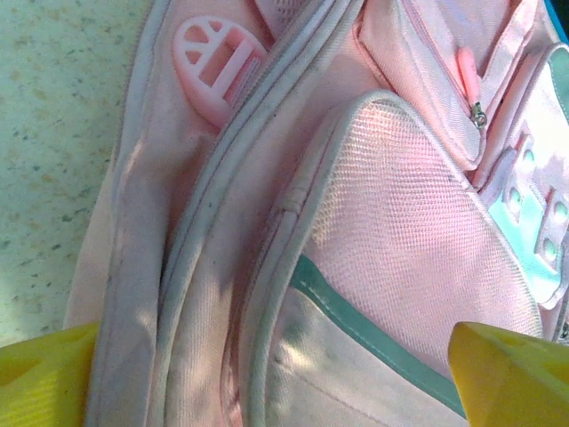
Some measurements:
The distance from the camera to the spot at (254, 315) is 0.124 metres.
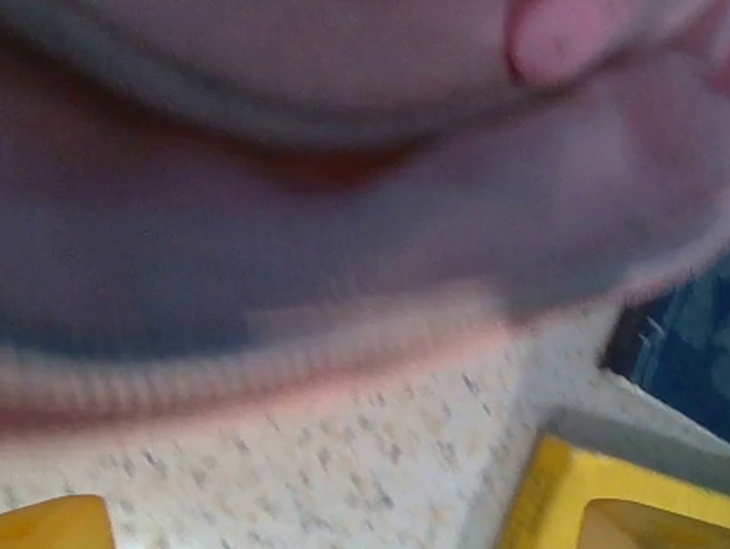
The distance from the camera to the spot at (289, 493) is 0.142 metres.
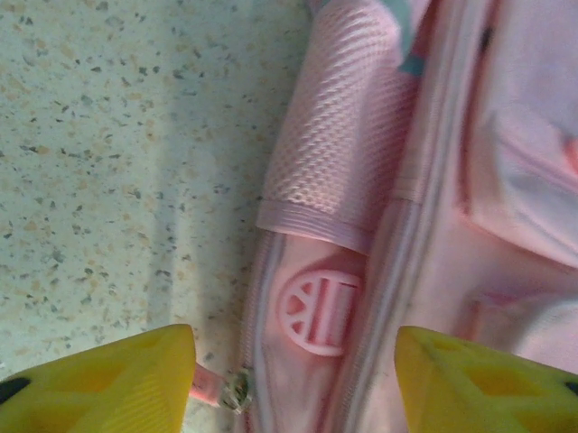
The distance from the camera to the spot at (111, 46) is 0.118 metres.
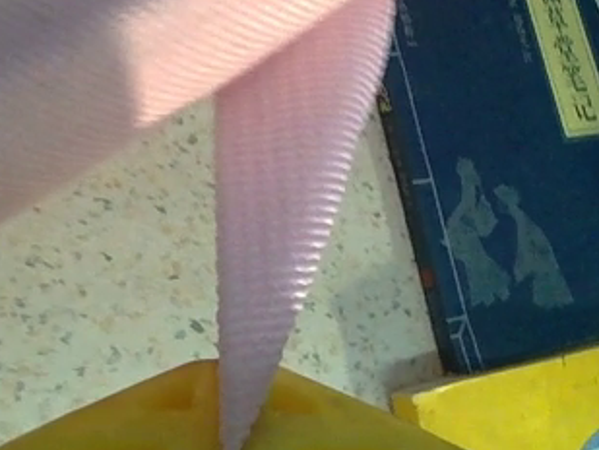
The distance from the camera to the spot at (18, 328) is 0.198 metres.
